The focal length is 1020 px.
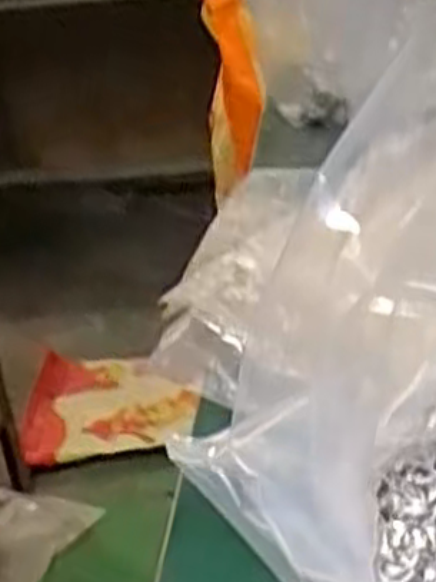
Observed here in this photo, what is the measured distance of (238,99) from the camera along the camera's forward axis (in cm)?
155.0

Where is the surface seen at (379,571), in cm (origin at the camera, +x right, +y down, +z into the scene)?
(7.2, 12.3, 44.0)

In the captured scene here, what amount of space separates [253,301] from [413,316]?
10.8cm

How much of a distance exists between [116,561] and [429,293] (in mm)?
1144

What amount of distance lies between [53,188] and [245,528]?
88.30 inches

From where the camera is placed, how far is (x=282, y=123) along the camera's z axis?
120.2cm

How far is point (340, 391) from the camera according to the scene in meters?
0.55

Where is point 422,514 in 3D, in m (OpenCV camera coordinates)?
(0.100, 0.108, 0.488)

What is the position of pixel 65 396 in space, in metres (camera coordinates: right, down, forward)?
(-0.318, 0.219, 2.096)

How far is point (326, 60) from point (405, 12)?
98 millimetres

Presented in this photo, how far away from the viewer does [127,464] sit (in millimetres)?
1773

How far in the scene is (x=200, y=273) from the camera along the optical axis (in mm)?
843

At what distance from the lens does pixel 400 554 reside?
45.1cm

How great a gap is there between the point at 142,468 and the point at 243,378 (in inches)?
45.18

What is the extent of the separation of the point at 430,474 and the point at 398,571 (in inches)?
3.51

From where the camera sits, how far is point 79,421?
2007mm

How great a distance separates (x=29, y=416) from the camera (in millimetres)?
2069

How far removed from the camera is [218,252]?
0.88m
